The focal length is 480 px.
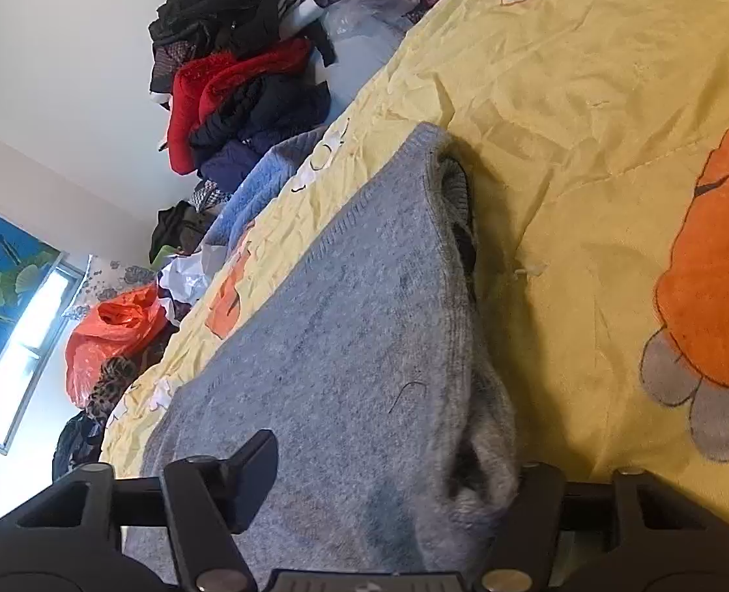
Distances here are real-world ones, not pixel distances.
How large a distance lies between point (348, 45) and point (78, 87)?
1.672 m

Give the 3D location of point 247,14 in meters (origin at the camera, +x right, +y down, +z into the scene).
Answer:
(-0.441, -1.081, 1.592)

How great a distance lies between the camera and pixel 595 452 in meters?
0.107

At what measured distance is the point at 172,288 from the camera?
0.876m

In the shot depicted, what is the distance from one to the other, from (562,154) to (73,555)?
196 millimetres

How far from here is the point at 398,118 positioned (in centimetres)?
36.0

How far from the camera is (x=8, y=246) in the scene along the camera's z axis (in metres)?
2.160

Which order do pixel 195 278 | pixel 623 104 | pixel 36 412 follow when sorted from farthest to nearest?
pixel 36 412 > pixel 195 278 > pixel 623 104

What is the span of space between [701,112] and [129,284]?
2419 millimetres

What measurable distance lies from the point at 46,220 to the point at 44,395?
108.3 centimetres

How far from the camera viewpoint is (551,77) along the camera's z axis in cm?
20.8

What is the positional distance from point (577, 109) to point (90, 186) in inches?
123.84

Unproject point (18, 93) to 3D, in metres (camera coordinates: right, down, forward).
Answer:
(-2.050, -1.247, 2.166)

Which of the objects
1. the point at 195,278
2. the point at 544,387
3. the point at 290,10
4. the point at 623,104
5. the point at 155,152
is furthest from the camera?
the point at 155,152

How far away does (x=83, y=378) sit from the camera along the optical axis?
1.021 meters

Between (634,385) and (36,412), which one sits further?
(36,412)

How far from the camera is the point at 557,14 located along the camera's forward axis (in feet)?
0.771

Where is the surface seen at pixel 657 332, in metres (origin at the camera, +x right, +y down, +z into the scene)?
(0.073, 0.008, 0.106)

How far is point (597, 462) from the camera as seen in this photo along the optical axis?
0.105 metres

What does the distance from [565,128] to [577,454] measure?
13.4 cm

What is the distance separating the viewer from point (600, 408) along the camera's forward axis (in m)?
0.112

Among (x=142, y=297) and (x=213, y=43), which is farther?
(x=213, y=43)

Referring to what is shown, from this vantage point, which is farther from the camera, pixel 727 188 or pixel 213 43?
pixel 213 43
